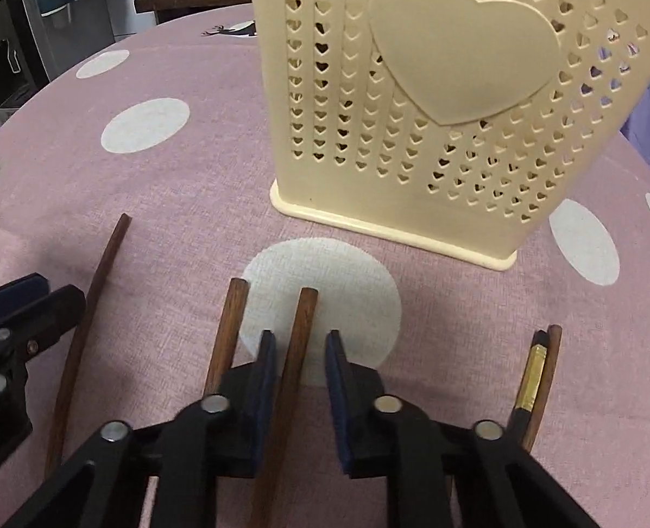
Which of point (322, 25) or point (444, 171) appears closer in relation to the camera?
point (322, 25)

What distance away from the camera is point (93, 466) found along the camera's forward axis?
4.9 cm

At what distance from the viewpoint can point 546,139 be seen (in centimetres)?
9.0

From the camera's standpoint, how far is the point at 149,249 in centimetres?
14.7

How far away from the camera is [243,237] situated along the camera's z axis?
15.4 centimetres

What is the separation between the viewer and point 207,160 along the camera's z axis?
18.1 cm

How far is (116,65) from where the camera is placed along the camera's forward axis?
0.261 meters

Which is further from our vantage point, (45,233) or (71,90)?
(71,90)

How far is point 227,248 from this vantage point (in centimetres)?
15.0

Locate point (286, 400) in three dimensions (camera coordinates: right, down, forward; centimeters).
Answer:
(-1.4, 5.1, 11.7)

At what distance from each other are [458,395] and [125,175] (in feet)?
0.697

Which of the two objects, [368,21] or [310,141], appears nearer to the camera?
[368,21]

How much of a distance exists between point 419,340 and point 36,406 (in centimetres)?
17.7

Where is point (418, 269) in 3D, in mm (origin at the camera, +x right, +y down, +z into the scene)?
(44, 3, 151)

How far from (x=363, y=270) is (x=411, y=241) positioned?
0.092ft

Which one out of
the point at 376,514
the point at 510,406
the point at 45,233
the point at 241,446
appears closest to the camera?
the point at 241,446

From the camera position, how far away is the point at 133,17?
0.554 metres

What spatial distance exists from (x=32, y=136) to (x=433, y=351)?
0.350m

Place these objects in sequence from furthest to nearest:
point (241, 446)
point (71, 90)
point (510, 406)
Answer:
point (71, 90) → point (510, 406) → point (241, 446)

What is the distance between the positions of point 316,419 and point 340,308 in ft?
0.154

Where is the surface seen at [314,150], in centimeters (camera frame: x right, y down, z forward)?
(-0.4, -4.5, 12.8)

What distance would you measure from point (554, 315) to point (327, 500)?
138 mm

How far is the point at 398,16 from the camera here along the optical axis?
0.071 meters
